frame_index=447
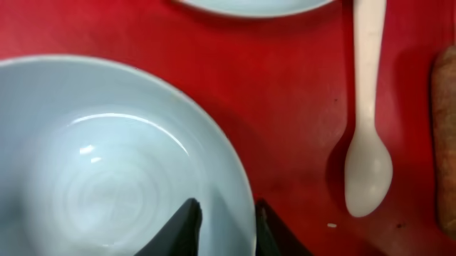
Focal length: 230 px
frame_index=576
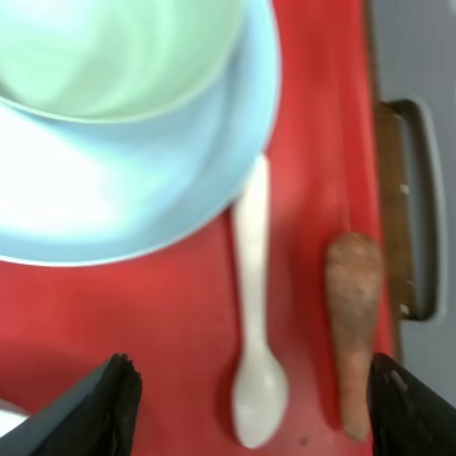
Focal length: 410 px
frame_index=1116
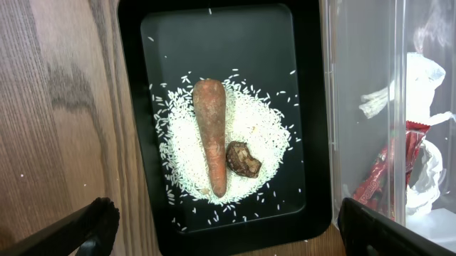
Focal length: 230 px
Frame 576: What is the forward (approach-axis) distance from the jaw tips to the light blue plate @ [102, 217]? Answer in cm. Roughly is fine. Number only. 8
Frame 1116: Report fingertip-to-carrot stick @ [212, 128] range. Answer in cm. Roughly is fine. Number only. 14
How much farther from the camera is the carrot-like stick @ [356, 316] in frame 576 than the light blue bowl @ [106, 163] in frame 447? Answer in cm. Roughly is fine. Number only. 11
